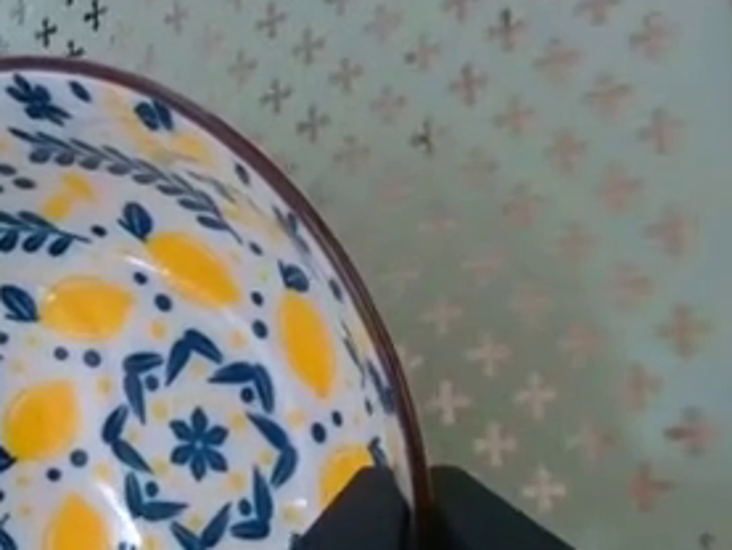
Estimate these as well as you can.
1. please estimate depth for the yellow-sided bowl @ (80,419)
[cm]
15.2 cm
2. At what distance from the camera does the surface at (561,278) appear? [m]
0.144 m
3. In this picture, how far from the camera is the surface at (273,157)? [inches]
6.8 in
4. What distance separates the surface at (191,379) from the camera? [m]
0.145 m
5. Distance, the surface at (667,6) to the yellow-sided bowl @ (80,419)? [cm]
12.2 cm
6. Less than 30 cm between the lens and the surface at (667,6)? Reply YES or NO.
YES
